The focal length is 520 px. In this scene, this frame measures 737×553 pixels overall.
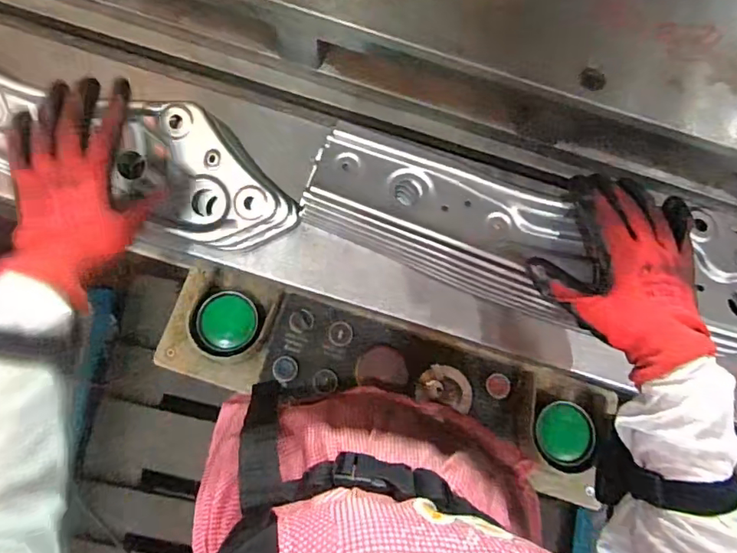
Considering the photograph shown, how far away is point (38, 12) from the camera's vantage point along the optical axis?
51.6cm

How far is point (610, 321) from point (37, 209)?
16.97 inches

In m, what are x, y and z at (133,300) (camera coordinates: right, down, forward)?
(-0.618, 0.062, 1.359)

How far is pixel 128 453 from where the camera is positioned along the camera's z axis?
1.387 metres

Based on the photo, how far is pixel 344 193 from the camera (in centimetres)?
47.2

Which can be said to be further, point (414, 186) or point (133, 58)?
point (133, 58)

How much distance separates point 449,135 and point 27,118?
0.379 metres

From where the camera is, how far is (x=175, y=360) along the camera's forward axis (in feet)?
2.035

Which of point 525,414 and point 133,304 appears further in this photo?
point 133,304

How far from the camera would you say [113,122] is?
0.392 m

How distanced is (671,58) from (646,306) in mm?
207

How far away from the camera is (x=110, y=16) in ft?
1.657

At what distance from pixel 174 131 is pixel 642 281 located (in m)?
0.409

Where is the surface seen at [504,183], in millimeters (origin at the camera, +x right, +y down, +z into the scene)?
(148, -103, 577)

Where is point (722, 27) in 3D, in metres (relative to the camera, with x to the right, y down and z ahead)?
(0.293, -0.207, 0.438)

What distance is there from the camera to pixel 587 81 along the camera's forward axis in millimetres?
435

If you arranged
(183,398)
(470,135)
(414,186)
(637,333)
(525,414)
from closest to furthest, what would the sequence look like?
(637,333), (414,186), (470,135), (525,414), (183,398)

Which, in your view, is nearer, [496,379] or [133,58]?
[133,58]

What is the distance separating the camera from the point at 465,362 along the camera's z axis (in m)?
0.664

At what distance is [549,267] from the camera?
16.94 inches

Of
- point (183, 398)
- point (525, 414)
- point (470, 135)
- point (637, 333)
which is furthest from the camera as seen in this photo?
point (183, 398)

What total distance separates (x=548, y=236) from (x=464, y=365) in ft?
0.826

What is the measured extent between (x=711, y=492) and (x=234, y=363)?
1.556 feet
